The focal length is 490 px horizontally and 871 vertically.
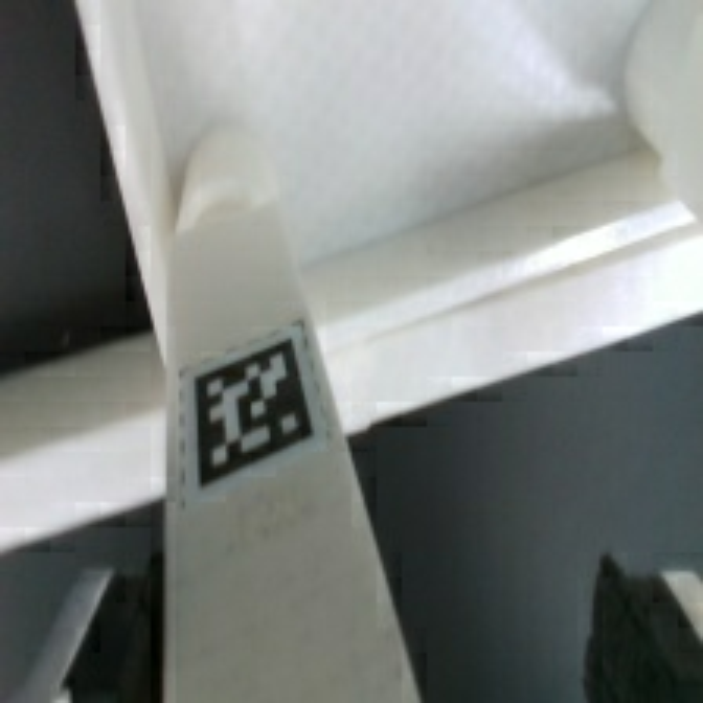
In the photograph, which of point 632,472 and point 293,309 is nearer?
point 293,309

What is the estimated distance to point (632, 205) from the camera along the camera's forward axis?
0.18 m

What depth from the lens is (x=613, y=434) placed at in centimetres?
24.9

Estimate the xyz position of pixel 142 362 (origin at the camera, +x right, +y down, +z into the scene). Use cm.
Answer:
(-7.8, 0.3, 18.1)

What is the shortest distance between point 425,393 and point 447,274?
27mm

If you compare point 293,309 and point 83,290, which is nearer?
point 293,309

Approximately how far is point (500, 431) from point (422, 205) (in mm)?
83

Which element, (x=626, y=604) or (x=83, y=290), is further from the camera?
(x=83, y=290)

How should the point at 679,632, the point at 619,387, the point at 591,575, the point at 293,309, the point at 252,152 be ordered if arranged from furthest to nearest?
1. the point at 591,575
2. the point at 619,387
3. the point at 252,152
4. the point at 293,309
5. the point at 679,632

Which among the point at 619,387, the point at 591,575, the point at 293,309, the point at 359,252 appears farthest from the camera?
the point at 591,575

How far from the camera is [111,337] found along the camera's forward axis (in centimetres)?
18.8

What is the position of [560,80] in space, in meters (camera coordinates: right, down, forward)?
(0.074, -0.054, 0.181)

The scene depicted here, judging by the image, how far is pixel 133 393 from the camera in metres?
0.17

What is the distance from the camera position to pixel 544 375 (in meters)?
0.23

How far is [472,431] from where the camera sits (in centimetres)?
23.3

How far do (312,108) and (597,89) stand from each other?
0.11 metres

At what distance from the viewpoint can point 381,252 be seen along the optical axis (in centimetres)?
18.5

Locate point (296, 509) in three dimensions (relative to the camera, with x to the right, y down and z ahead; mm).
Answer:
(-10, 16, 83)

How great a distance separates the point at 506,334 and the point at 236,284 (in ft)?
0.34

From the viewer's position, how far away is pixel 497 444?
238 millimetres

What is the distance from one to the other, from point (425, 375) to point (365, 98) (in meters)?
0.06

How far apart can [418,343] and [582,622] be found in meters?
0.19

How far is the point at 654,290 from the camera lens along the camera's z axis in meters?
0.19
